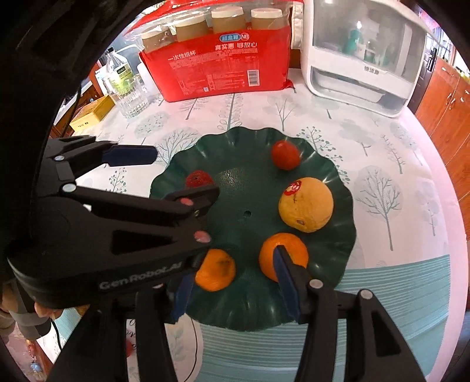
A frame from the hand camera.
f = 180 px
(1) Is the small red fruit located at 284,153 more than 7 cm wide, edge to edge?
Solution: No.
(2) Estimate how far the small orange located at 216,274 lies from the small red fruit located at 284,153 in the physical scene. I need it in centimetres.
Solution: roughly 14 cm
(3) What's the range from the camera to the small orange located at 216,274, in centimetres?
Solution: About 15 cm from the camera.
